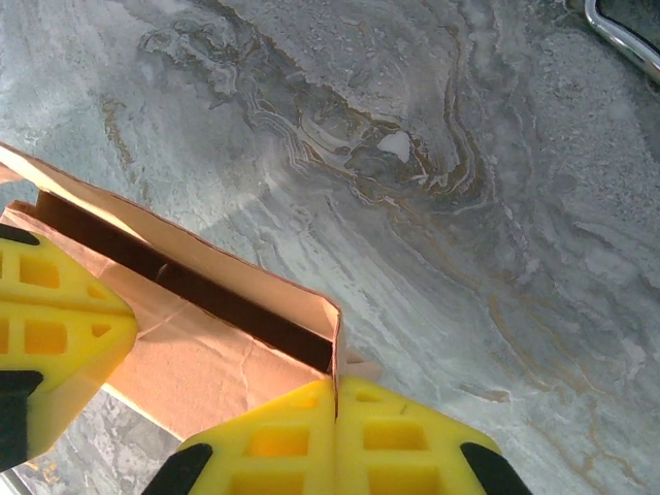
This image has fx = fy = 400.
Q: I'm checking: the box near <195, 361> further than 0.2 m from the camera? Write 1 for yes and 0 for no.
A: 0
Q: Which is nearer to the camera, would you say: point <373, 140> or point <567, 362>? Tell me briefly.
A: Between point <567, 362> and point <373, 140>, the nearer to the camera turns out to be point <567, 362>.
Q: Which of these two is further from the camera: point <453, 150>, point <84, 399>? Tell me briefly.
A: Of the two, point <453, 150> and point <84, 399>, the farther is point <453, 150>.
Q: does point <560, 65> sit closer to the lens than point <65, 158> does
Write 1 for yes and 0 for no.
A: 1
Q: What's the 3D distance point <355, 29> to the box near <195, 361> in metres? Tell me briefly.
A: The segment joining point <355, 29> and the box near <195, 361> has a length of 0.250 m.
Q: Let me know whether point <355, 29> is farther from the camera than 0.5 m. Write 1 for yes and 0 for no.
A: 0
